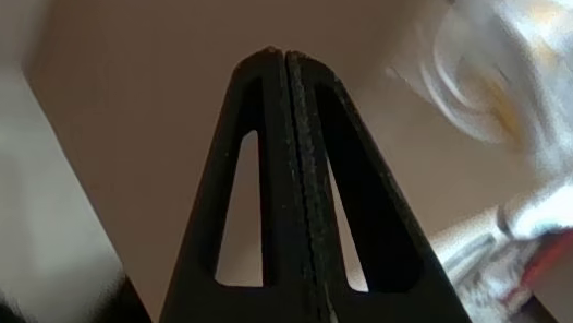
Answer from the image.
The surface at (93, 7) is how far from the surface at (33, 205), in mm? 136mm
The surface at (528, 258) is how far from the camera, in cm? 138.0cm
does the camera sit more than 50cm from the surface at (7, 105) no
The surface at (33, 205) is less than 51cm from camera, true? yes
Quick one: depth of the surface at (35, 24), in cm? 22.6cm
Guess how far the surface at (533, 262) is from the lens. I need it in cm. 139.0cm
